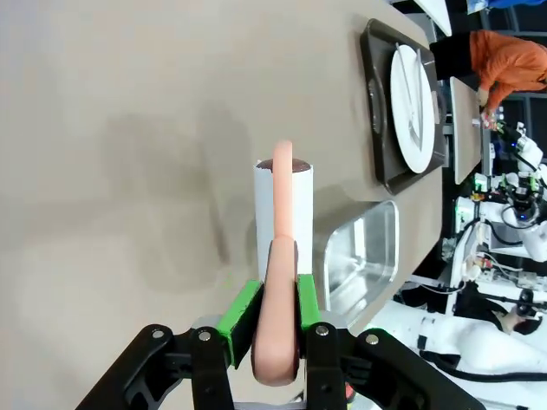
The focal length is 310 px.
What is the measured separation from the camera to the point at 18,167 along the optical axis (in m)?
0.15

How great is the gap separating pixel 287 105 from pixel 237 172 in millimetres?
99

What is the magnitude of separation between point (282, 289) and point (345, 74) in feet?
1.17

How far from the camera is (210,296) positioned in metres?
0.27

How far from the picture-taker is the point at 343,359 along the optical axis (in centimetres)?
9.8

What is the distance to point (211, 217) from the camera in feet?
0.87

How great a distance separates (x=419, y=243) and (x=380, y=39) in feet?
1.52

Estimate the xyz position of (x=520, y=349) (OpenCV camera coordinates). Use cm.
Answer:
(59.4, 34.4, 52.9)

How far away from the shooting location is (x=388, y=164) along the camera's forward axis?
0.51m

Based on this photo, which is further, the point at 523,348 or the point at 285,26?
the point at 523,348

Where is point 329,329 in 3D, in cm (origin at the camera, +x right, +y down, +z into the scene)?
(2.0, 4.4, 10.4)

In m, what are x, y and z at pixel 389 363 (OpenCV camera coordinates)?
(0.038, 0.051, 0.089)

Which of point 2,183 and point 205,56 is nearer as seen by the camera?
point 2,183

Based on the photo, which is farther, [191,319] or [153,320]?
[191,319]

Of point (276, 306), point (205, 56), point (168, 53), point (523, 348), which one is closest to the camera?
point (276, 306)

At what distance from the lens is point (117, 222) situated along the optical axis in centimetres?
20.5

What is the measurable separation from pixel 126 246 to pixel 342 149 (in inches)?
11.79

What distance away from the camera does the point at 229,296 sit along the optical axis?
28.4cm

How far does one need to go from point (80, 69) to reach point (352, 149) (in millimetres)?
350

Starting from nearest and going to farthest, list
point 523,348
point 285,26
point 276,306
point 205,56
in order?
point 276,306 < point 205,56 < point 285,26 < point 523,348

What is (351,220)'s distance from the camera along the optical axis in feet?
1.10

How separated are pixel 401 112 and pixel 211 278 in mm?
439

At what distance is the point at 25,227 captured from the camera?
0.16 m
